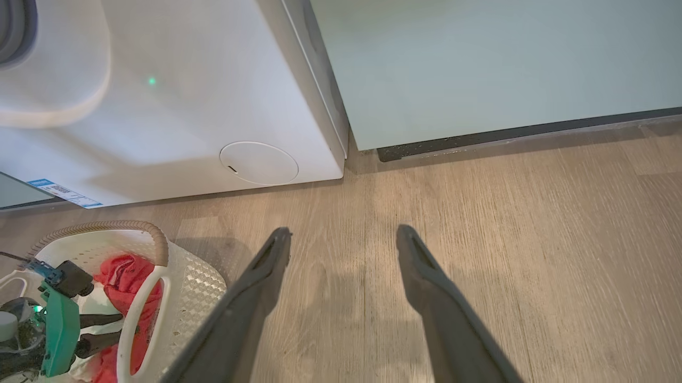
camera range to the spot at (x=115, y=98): 27.1cm.
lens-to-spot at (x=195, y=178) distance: 42.5cm.
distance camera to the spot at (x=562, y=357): 26.2cm.
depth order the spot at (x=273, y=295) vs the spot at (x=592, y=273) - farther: The spot at (x=592, y=273).
